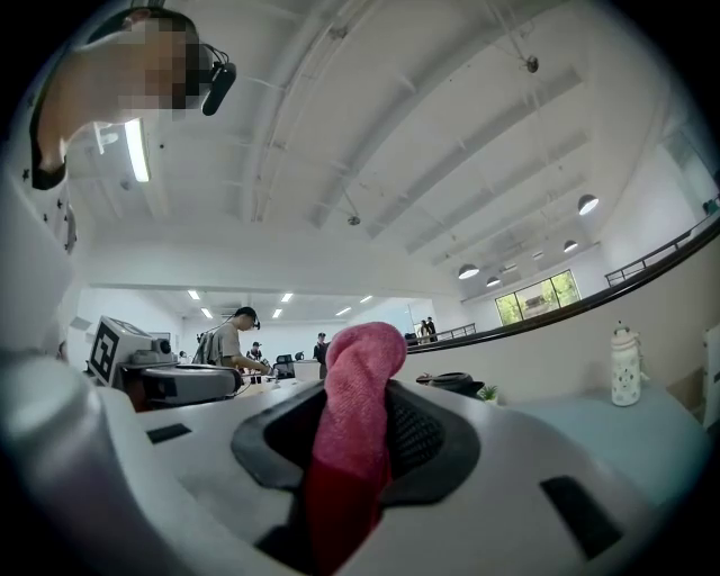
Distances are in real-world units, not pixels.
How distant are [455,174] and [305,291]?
3540 mm

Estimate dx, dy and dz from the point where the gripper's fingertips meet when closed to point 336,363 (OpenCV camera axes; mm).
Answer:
(-6, -12, -13)

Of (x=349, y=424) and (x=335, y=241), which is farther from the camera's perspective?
(x=335, y=241)

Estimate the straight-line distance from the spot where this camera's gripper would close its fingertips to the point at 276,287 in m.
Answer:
2.657

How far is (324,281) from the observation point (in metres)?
2.953

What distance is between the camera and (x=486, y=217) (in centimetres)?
351.7

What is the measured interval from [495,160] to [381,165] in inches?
89.84

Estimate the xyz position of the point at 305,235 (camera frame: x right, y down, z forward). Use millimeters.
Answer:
(-1004, -1074, 2977)

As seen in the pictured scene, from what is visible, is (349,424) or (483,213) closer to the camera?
(349,424)

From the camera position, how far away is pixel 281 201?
2.486m

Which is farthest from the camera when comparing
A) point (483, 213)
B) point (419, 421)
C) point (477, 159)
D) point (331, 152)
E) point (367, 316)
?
point (367, 316)

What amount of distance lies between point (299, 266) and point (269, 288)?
25.34 inches

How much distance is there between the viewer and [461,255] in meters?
4.967

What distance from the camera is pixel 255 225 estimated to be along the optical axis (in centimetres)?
249.1

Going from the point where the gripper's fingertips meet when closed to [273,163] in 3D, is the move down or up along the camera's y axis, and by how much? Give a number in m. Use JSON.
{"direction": "up", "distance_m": 1.681}

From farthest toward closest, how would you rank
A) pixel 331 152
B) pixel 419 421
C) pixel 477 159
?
pixel 477 159
pixel 331 152
pixel 419 421

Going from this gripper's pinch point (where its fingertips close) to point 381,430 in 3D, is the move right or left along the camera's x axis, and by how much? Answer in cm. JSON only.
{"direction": "right", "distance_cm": 1.9}

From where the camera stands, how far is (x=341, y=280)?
3171mm

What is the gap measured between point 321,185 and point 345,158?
0.590m

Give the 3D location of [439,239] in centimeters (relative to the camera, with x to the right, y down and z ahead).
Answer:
(217.4, -148.1, 424.1)

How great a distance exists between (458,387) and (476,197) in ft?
14.914

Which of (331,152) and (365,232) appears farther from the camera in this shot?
(365,232)

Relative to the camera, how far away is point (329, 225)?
3211 mm

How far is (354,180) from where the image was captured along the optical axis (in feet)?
7.752

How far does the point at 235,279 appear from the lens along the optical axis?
2.124 meters

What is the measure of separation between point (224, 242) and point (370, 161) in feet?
8.188

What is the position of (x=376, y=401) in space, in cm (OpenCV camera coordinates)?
(0.9, 5.5, 7.8)
